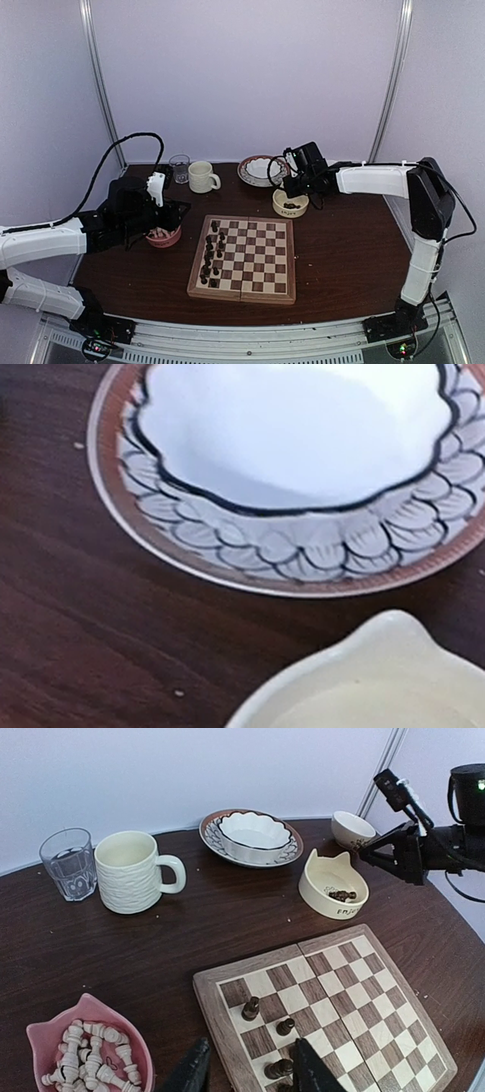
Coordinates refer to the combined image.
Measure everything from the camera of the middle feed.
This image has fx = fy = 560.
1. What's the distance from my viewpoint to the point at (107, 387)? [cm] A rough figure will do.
27 centimeters
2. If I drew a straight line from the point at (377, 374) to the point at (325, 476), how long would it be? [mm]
61 millimeters
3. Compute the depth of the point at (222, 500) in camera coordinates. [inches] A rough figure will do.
8 inches
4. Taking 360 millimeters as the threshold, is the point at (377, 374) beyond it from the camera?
no
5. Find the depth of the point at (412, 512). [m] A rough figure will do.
0.25 meters
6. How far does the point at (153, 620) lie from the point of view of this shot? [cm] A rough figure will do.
24 centimeters
